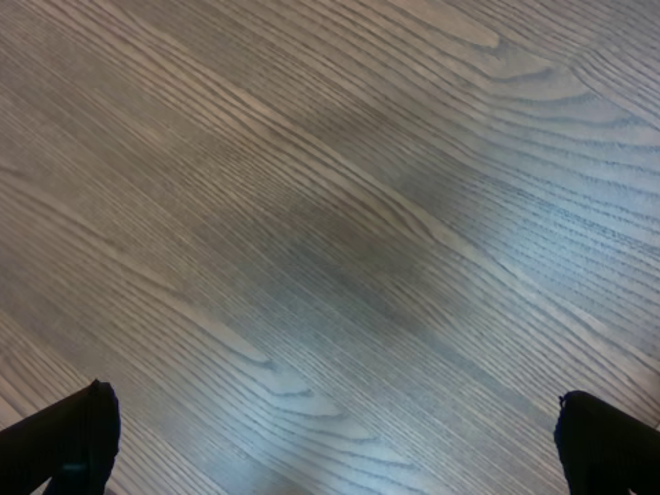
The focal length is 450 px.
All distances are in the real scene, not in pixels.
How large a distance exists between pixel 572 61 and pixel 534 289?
0.496 feet

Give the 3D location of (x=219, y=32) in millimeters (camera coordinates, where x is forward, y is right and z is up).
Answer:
(338, -83, 162)

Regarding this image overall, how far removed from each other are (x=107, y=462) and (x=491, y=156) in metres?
0.280

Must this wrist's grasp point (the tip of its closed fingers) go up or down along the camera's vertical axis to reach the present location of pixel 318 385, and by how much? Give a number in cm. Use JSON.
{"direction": "down", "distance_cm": 7.3}

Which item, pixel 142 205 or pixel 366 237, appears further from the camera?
pixel 142 205

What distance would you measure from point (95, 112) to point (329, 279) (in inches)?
9.32

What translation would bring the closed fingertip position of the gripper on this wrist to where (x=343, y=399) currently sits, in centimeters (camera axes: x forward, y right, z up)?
(24.7, 0.8, -8.2)

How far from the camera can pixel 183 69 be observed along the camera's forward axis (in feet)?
1.140

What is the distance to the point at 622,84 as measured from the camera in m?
0.277

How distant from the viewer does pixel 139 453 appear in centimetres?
39.1

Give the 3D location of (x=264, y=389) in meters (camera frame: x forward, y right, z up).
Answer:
(0.357, -0.052, -0.114)

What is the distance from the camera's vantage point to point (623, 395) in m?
0.293

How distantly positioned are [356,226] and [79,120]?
24.9 cm

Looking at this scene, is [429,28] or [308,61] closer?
[429,28]

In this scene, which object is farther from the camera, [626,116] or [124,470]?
[124,470]

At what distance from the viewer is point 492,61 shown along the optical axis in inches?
11.57

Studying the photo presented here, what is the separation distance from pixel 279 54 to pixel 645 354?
328 millimetres

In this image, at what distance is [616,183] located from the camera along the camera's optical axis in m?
0.283

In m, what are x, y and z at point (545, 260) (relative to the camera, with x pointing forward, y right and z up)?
(0.298, 0.146, -0.009)

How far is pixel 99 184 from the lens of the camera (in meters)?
0.375

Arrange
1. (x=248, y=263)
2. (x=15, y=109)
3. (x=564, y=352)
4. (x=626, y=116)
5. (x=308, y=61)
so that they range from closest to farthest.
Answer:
(x=626, y=116) → (x=564, y=352) → (x=308, y=61) → (x=248, y=263) → (x=15, y=109)

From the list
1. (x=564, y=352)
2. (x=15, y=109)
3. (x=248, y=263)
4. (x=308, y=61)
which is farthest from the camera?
(x=15, y=109)

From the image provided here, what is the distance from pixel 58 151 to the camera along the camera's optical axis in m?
0.381

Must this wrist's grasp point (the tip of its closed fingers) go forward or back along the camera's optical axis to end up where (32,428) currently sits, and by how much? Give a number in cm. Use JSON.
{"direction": "back", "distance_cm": 2.3}

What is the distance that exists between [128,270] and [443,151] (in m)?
0.269

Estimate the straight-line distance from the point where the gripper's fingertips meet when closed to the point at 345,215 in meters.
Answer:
0.240

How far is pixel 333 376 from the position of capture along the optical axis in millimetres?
342
